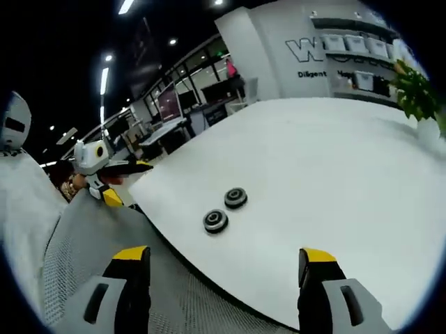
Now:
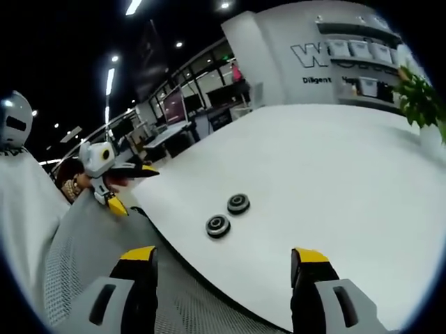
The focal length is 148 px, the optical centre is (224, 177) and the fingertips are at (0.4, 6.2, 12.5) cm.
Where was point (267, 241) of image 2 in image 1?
[267, 236]
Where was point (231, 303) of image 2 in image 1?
[230, 299]
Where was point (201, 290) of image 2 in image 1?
[199, 286]
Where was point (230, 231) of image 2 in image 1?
[228, 226]
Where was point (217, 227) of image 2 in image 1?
[215, 222]
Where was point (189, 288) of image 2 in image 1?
[188, 284]
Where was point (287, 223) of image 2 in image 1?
[286, 217]
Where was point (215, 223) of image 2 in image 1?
[213, 217]
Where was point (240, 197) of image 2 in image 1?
[237, 191]
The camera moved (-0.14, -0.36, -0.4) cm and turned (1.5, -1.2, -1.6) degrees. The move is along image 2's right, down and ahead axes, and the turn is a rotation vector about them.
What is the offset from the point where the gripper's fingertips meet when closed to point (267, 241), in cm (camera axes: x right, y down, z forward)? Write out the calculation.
Match in image 1: (267, 236)
Lens distortion: small
Corrected for the turn = (267, 236) rotated by (-1.5, 1.2, 1.6) degrees = (269, 242)
Parallax in x = 269 - 267 = 2 px, too small to triangulate
Depth ≈ 20.4 cm
Right of the camera ≈ 6.6 cm
Down from the camera ≈ 9.8 cm
Offset = (right, down, depth) - fingertips = (6.6, 9.8, 20.4) - (0.4, 6.2, 12.5) = (6.2, 3.6, 7.9) cm
Between the fingers? no
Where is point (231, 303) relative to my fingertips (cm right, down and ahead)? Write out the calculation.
Match in image 1: (230, 299)
Lens distortion: too large to triangulate
Depth ≈ 14.6 cm
Right of the camera ≈ 0.8 cm
Down from the camera ≈ 17.0 cm
Offset = (right, down, depth) - fingertips = (0.8, 17.0, 14.6) - (0.4, 6.2, 12.5) = (0.4, 10.8, 2.1) cm
Between the fingers? no
